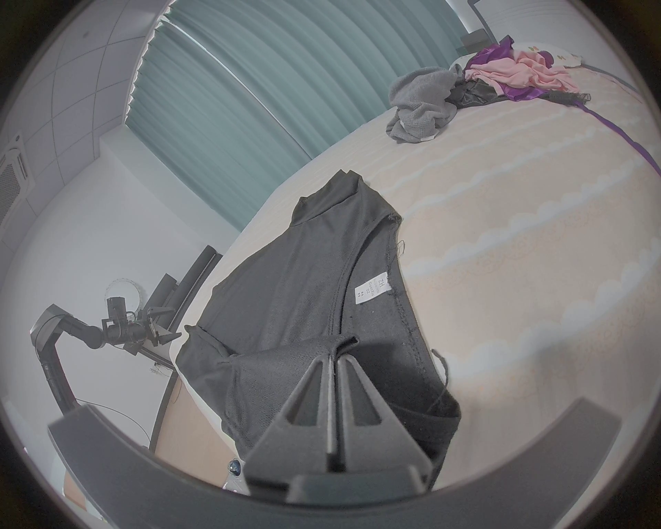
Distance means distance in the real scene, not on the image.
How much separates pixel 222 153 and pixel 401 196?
229.2 centimetres

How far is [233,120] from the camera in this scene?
1.348m

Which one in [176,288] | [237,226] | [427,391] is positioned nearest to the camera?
[427,391]

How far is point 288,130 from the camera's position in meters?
1.370

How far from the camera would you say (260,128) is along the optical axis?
140.0 centimetres

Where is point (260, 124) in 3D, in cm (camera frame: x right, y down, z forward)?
(-66.0, -132.5, 136.4)

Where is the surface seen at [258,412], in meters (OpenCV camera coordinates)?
(-0.065, 0.134, 0.125)

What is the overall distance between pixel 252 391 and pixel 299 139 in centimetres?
181.4

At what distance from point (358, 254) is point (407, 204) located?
0.084 meters

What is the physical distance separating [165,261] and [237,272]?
2.170 m

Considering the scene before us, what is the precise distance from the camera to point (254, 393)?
5.55 inches

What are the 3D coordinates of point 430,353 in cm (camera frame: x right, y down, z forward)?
(6.0, 5.3, 9.1)

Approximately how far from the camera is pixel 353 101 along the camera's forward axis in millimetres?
1093

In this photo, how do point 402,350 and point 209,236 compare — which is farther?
point 209,236

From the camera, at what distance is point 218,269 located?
0.779m

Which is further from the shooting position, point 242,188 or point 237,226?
point 237,226

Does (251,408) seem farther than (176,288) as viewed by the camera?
No

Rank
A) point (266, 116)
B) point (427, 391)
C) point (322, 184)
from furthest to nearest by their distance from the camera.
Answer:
point (266, 116), point (322, 184), point (427, 391)

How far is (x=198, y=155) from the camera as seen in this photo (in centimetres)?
161.4

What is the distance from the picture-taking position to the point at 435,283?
4.62 inches

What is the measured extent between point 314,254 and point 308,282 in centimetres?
4.9

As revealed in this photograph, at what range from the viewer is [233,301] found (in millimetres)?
345

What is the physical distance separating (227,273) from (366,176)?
549mm
